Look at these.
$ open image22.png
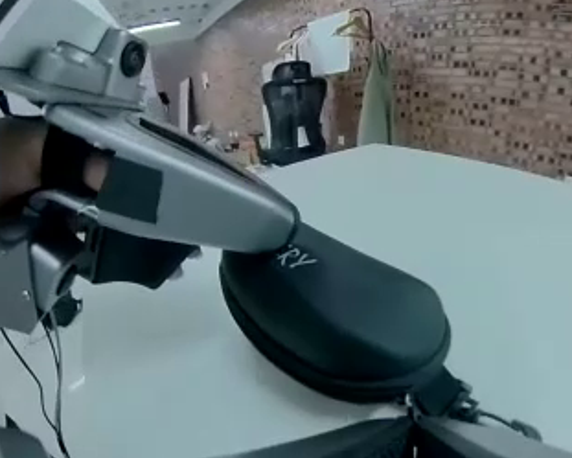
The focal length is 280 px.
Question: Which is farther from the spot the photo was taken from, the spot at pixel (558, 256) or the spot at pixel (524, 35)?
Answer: The spot at pixel (524, 35).

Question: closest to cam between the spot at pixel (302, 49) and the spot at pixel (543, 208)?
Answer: The spot at pixel (543, 208).

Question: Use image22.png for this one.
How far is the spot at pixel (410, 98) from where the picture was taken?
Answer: 2.08 m.

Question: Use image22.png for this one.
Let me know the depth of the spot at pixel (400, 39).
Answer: 1.97 m.

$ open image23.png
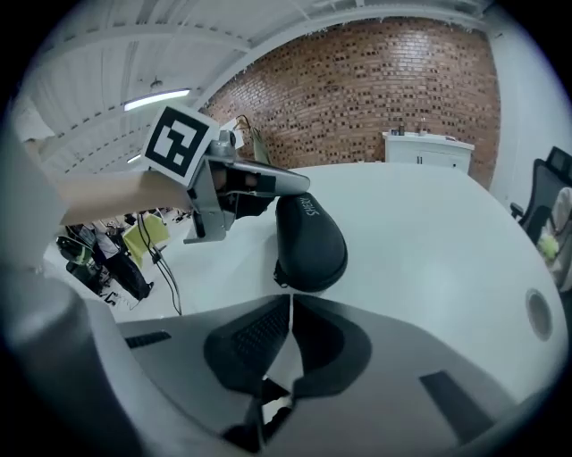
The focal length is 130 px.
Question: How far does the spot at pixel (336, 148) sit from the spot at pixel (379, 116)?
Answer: 0.70 m.

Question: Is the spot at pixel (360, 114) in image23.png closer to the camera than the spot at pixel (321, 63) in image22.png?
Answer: Yes.

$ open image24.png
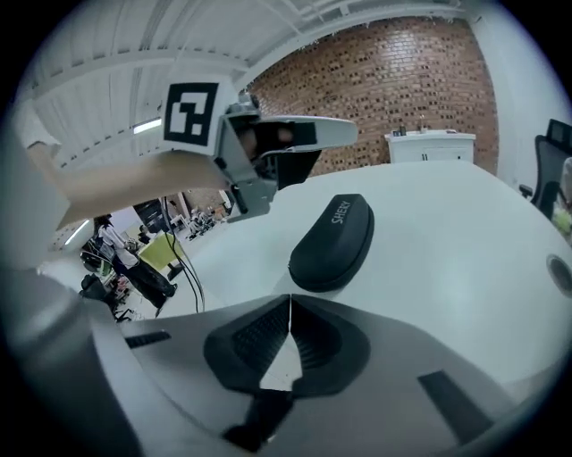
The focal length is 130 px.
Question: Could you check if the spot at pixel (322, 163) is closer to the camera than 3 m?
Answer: Yes.

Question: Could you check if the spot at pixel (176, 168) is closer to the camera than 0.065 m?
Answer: No.

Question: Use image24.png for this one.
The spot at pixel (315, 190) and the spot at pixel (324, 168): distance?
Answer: 1.80 m.

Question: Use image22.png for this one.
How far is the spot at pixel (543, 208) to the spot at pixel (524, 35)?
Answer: 1.85 m.

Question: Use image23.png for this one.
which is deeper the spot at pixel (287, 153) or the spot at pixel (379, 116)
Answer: The spot at pixel (287, 153).

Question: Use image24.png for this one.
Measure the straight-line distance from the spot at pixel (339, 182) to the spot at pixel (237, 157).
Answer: 0.41 m.

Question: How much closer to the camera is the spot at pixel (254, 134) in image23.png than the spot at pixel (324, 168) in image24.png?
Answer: 0.28 m.

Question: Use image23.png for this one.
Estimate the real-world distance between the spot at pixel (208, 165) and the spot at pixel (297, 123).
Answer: 2.19 m.

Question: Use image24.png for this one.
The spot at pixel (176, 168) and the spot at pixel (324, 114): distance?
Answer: 2.13 m.

